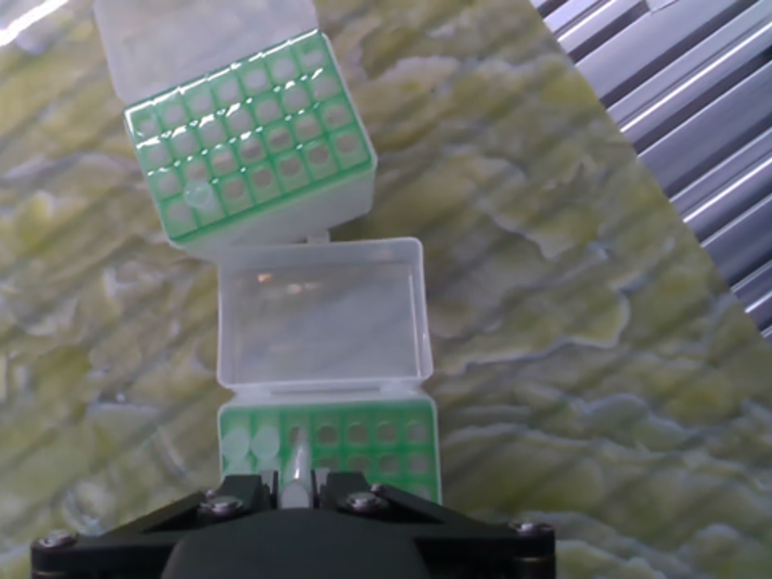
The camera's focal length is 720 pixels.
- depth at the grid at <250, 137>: 0.405 meters
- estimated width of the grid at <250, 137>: 0.084 meters
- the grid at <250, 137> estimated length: 0.121 meters
